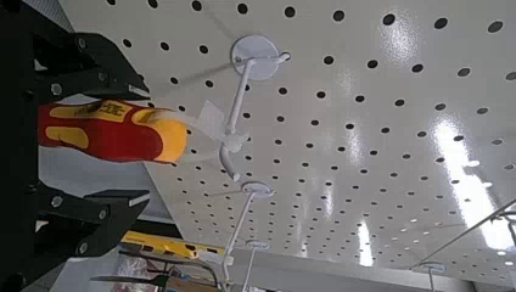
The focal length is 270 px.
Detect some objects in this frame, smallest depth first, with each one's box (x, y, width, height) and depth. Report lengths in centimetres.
1. white metal hook: [219, 35, 72, 147], 18.1 cm
2. yellow level tool: [122, 231, 102, 28], 26.9 cm
3. white metal hook: [419, 262, 26, 30], 41.8 cm
4. white metal hook: [242, 240, 28, 52], 44.4 cm

